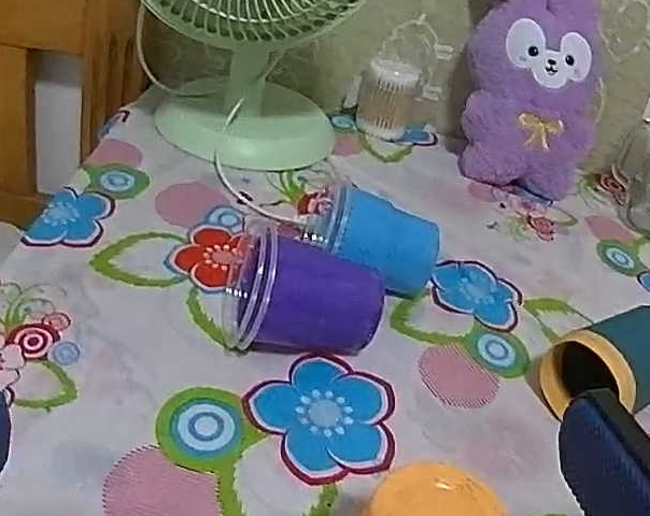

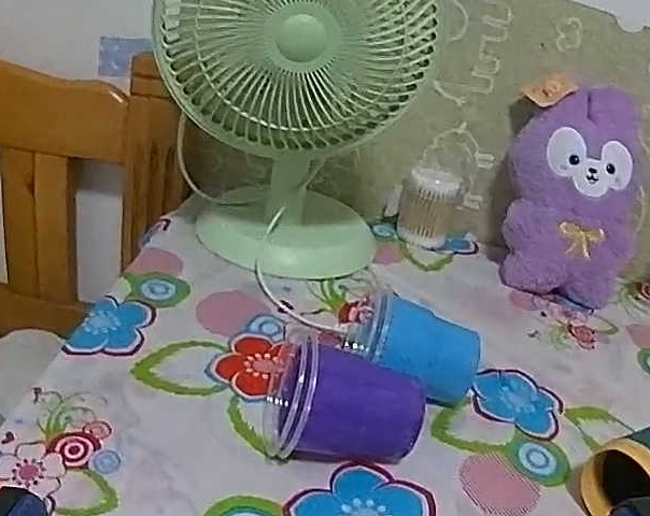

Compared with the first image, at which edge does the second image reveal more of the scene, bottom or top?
top
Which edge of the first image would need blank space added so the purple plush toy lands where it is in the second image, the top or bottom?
top
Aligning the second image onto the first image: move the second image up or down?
up
